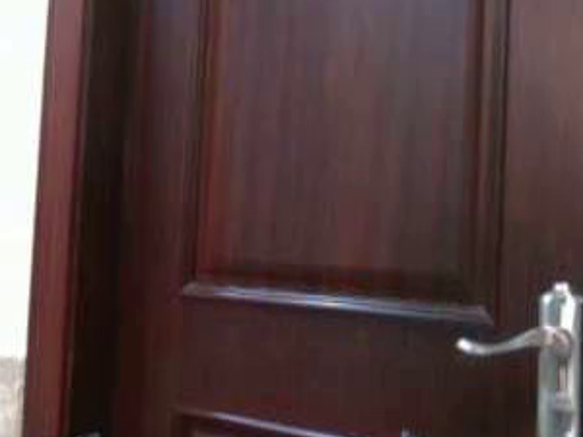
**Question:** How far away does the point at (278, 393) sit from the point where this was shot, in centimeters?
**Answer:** 86.0

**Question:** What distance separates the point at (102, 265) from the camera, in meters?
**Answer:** 0.940

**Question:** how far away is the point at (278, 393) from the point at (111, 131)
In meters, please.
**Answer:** 0.392

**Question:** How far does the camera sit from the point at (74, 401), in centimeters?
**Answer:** 89.3

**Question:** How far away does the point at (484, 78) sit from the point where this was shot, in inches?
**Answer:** 31.1

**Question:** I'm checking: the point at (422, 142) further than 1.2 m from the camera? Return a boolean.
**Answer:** false

